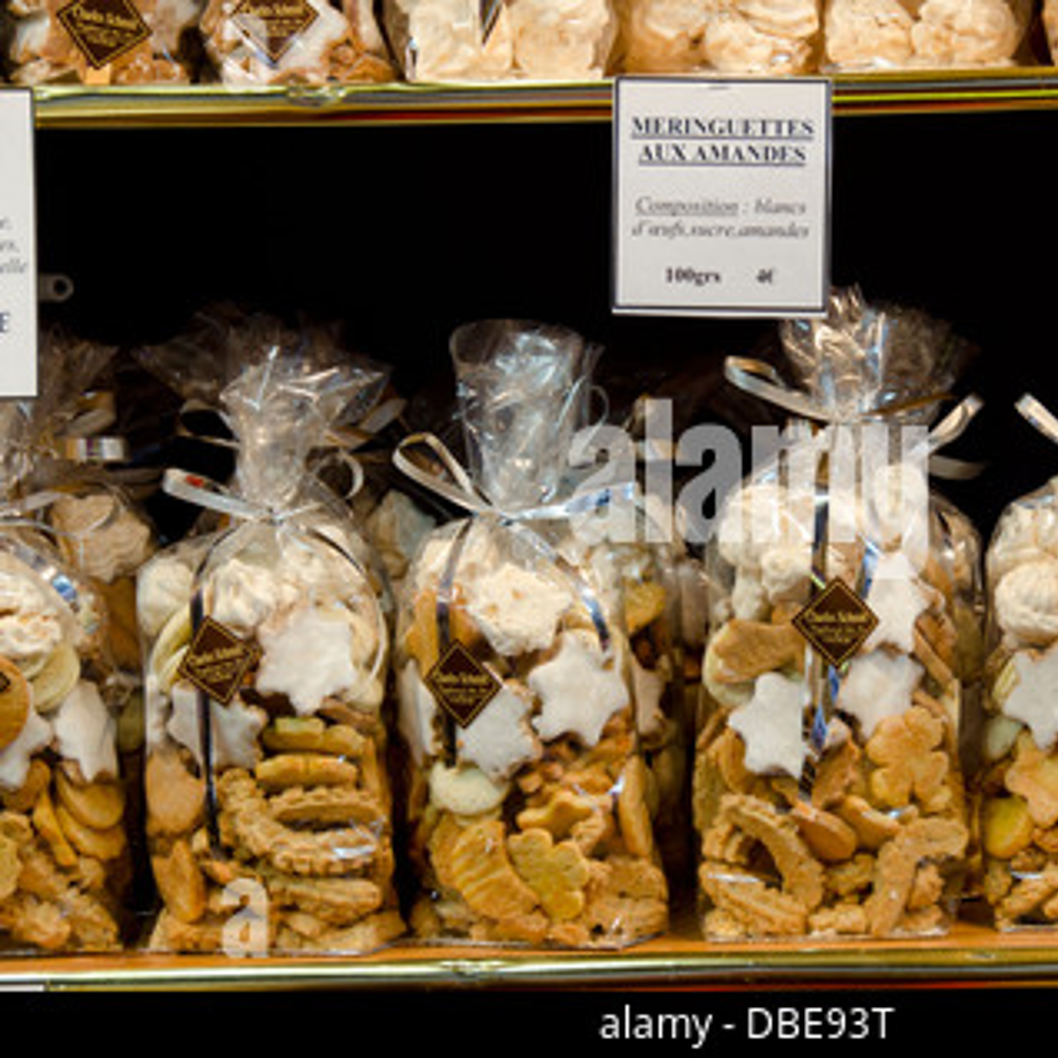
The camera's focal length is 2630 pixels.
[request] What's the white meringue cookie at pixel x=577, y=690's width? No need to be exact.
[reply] 4 centimeters
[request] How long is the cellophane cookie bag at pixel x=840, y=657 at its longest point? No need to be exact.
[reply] That's around 28 centimeters.
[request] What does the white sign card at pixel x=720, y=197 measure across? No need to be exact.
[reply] 10 centimeters
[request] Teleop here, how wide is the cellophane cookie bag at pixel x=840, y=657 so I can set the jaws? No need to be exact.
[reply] I'd estimate 11 centimeters.
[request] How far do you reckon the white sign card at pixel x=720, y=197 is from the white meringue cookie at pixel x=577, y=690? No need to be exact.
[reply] ~22 centimeters
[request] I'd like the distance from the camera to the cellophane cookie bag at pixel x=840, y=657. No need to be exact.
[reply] Depth: 116 centimeters.
